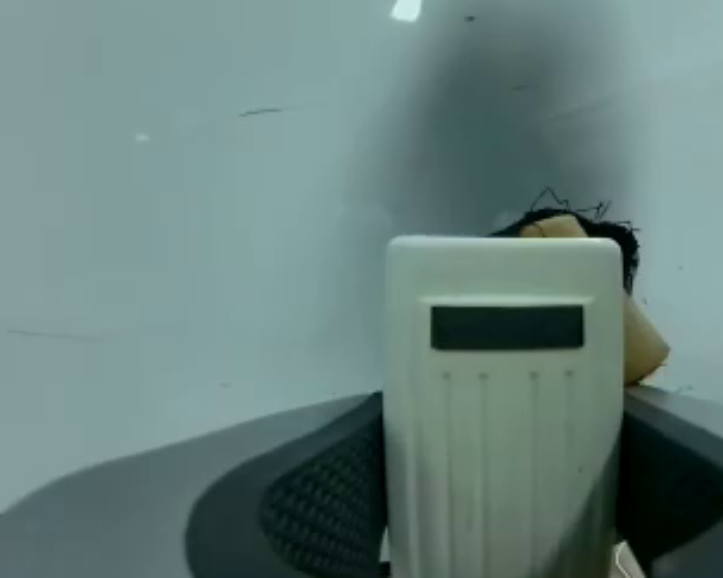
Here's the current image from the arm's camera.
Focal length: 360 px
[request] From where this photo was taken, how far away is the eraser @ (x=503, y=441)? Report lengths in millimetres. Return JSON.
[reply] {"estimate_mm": 64}
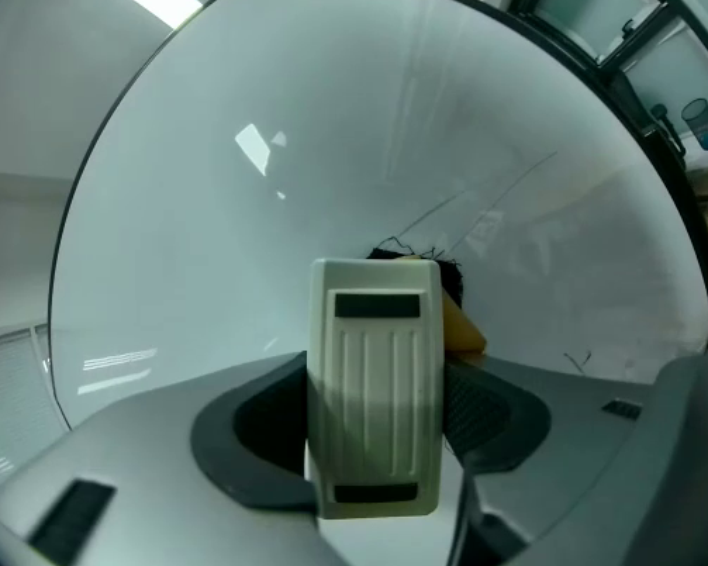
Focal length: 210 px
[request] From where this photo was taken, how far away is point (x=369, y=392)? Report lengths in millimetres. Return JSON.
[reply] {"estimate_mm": 128}
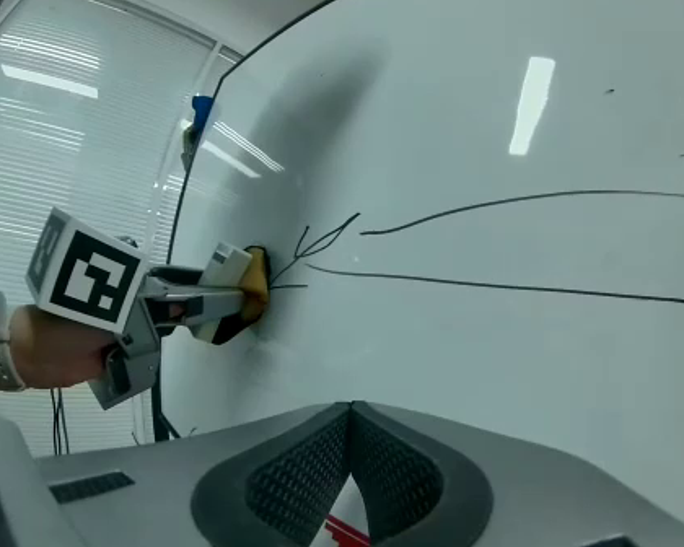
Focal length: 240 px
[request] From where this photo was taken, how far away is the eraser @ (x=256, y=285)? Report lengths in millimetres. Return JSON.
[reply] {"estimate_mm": 254}
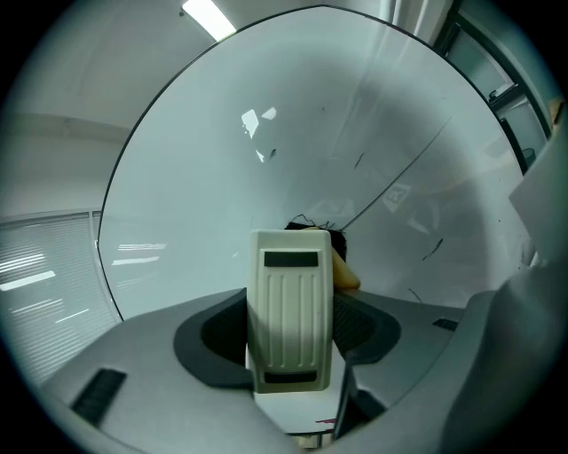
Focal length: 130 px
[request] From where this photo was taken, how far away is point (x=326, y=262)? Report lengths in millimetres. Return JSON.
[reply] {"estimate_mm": 118}
